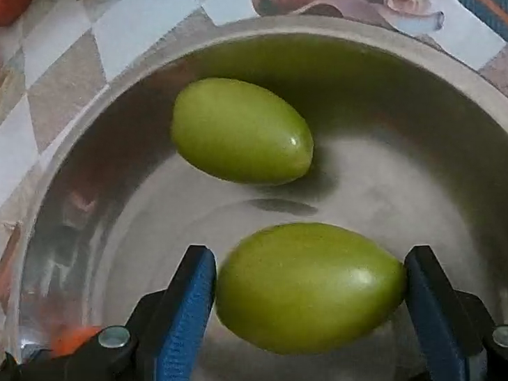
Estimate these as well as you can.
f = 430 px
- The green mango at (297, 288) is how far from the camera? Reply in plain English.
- Relative to the camera, the green mango at (297, 288) sits at a depth of 101 mm.
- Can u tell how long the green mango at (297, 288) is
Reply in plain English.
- The longest side of the green mango at (297, 288) is approximately 51 mm.
